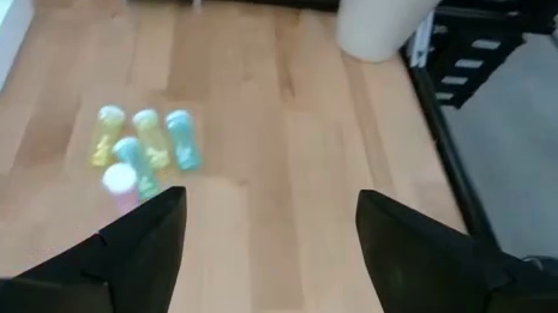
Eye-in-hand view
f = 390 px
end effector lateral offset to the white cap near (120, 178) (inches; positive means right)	-4
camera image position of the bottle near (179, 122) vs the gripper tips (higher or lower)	higher
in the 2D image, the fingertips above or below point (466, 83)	below
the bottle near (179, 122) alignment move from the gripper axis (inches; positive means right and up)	(-3, -3)
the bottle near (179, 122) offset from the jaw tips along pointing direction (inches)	12
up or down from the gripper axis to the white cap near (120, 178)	down
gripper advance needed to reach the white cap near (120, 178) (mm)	197
